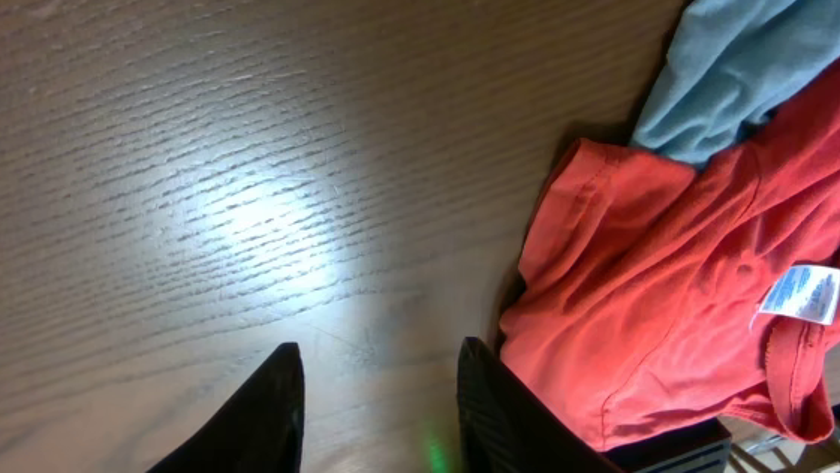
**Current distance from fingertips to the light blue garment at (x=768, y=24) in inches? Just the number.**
8.4

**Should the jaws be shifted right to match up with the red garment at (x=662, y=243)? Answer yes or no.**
Yes.

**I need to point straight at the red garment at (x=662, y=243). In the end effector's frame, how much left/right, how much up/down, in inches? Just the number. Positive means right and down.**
(4.9, 1.3)

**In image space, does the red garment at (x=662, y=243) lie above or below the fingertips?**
Above.

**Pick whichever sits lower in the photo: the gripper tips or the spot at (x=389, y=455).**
The spot at (x=389, y=455).

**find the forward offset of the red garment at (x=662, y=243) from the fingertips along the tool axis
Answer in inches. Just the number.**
4.5

